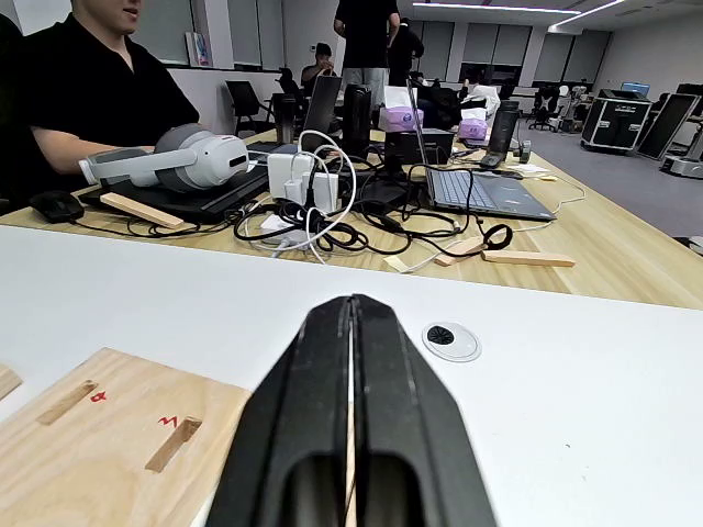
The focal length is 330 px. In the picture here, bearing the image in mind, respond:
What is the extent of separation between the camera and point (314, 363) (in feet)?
0.222

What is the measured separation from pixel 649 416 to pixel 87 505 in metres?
0.393

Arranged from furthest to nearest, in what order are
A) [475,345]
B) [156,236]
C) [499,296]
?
1. [156,236]
2. [499,296]
3. [475,345]

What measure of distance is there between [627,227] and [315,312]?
0.788 meters

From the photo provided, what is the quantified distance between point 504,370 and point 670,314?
0.849ft

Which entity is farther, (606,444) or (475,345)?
(475,345)

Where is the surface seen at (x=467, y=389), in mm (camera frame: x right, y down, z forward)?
(99, 89, 284)

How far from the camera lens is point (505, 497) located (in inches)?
8.35

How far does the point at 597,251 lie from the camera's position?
0.543 m

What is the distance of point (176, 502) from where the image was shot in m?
0.180

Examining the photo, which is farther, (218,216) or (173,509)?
(218,216)

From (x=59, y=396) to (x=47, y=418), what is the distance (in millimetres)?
18

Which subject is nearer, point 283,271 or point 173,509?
point 173,509

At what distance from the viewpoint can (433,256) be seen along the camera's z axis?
500 millimetres

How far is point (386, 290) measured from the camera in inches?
16.08

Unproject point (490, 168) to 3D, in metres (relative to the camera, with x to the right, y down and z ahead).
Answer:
(0.438, -0.363, 1.047)

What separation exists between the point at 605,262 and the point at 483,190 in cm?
32.7

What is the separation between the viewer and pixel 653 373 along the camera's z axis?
0.309m

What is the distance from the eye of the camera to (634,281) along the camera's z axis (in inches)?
18.45

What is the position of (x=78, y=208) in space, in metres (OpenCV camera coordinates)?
(-0.457, -0.128, 0.560)

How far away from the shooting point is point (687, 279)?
479mm

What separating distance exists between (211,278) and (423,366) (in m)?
0.390

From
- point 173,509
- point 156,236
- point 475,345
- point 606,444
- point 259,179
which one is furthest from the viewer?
point 259,179
